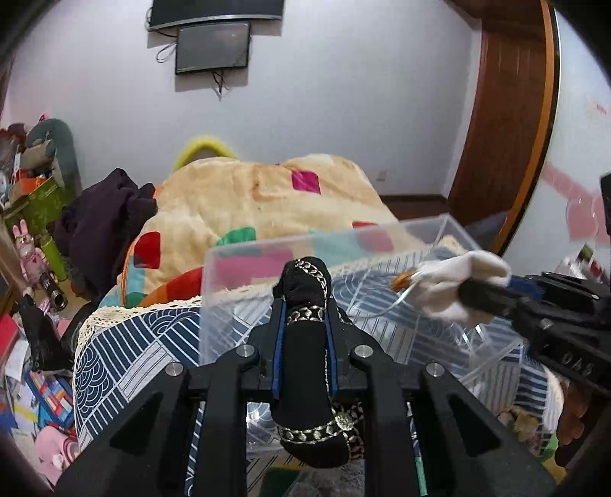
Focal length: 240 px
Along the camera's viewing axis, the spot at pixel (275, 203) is 566mm out.
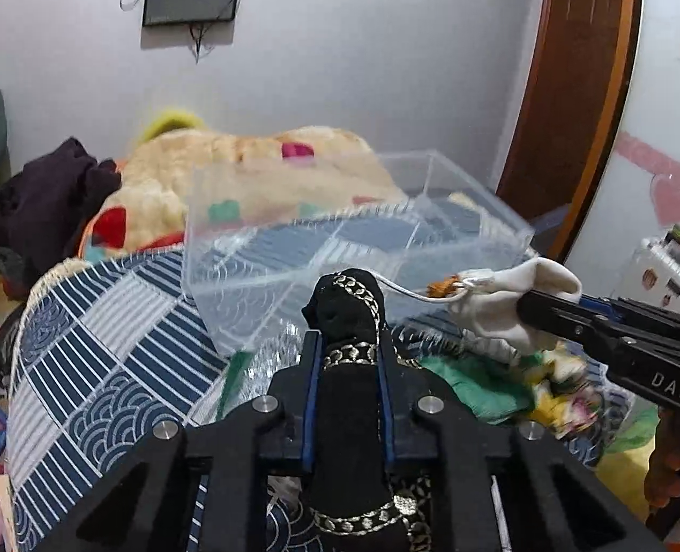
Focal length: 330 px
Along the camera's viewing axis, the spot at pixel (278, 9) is 1075mm out.
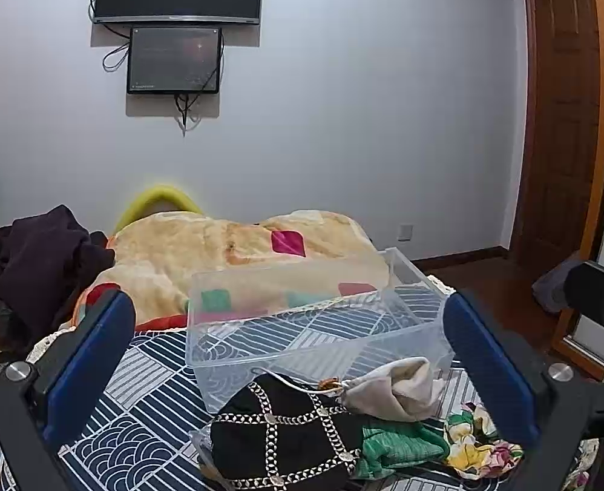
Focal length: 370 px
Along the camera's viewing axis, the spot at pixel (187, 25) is 1286mm out.
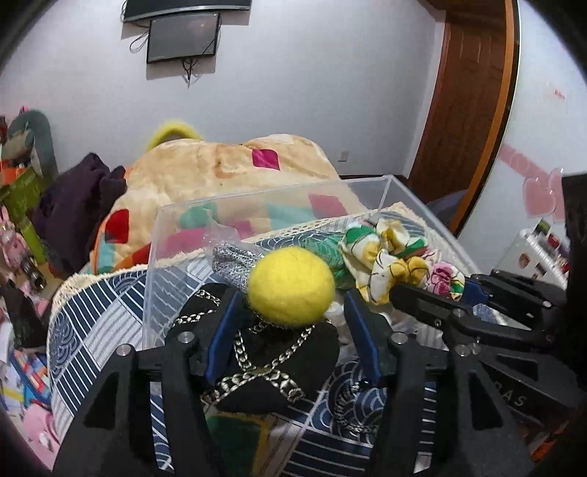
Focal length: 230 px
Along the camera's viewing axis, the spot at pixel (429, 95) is 1559mm out.
